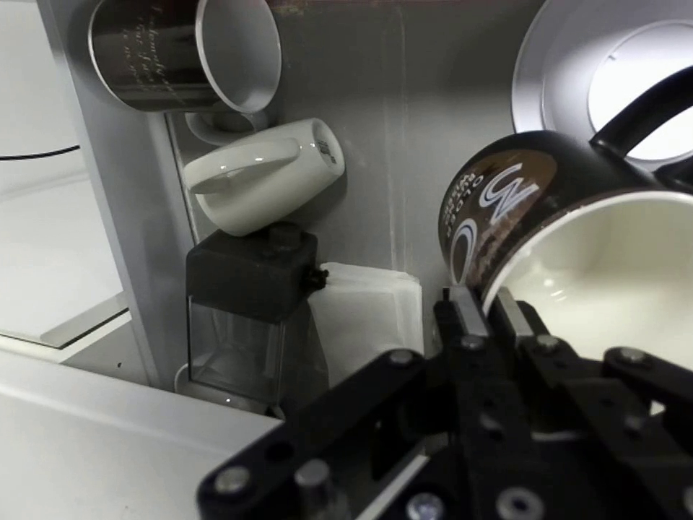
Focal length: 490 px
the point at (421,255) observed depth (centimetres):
40
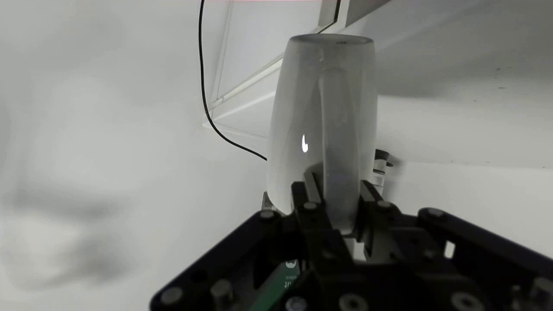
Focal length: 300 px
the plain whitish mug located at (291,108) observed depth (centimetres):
17
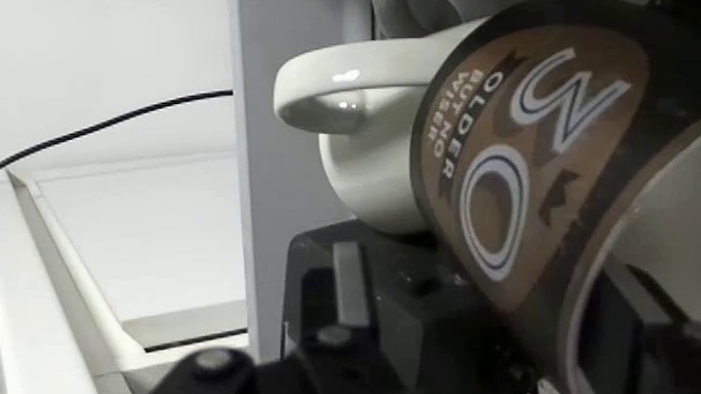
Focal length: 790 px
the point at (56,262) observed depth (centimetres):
57
